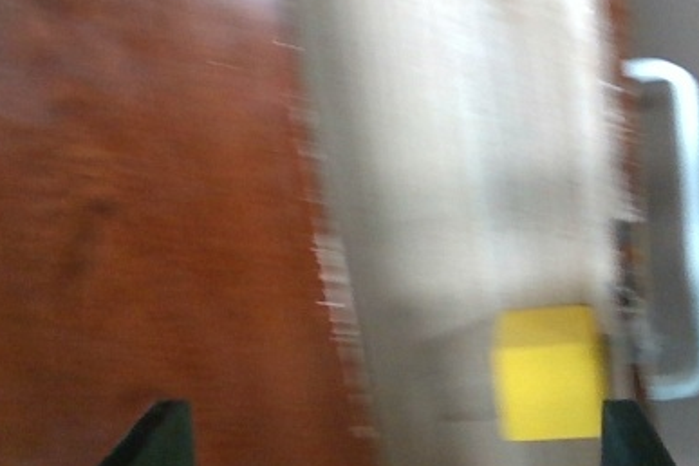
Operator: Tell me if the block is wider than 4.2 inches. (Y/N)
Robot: N
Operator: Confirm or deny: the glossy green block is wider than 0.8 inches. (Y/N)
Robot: glossy green block not found
